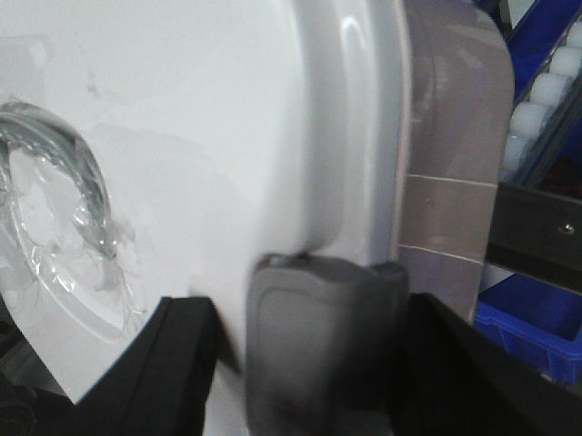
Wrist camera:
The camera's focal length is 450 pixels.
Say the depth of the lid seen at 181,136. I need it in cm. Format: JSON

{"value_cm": 10.2}

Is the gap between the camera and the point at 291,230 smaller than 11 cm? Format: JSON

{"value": true}

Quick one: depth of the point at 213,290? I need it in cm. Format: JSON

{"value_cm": 10.9}

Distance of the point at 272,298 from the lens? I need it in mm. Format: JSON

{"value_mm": 87}

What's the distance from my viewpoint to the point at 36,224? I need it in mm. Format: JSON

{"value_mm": 169}

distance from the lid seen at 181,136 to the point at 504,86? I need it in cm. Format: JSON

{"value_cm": 7.6}

